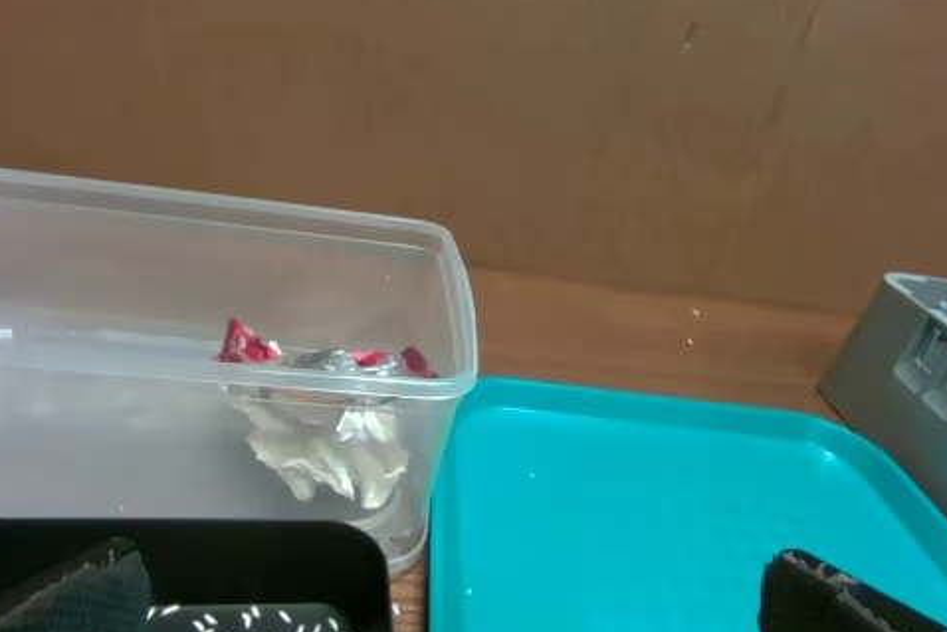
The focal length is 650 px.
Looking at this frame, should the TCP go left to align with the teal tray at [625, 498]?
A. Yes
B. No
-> B
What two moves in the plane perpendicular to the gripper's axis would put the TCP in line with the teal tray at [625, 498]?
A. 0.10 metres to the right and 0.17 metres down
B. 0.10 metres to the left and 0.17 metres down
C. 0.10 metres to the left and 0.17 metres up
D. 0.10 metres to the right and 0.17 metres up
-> A
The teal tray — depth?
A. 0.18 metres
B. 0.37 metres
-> B
